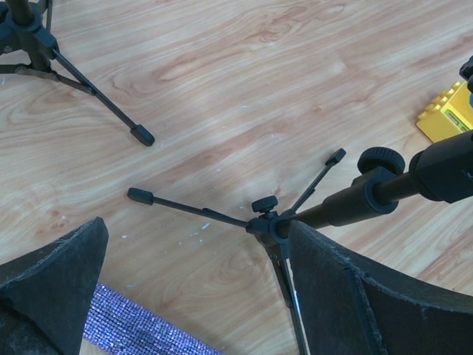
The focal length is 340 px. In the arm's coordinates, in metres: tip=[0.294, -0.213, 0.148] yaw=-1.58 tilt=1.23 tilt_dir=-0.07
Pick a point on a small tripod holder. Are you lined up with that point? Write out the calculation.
Small tripod holder: at (20, 32)
Where the gripper would land if lowered straight down: (166, 262)
Gap right in the image ≈ -0.117 m
Gap up in the image ≈ 0.146 m
Image right, in the arm's axes = (cos(yaw), sin(yaw)) = (cos(-1.58), sin(-1.58)) = (-0.009, -1.000)
Image up, in the arm's axes = (-sin(yaw), cos(yaw)) = (1.000, -0.009)
Move = gap right × image right + gap up × image up = -0.117 × (-0.009, -1.000) + 0.146 × (1.000, -0.009) = (0.147, 0.116) m
Goal = tip + move = (0.294, -0.213) + (0.147, 0.116) = (0.441, -0.097) m
Distance to move = √(0.147² + 0.116²) = 0.187 m
Lined up (within 0.02 m)? 0.187 ≥ 0.02, so no
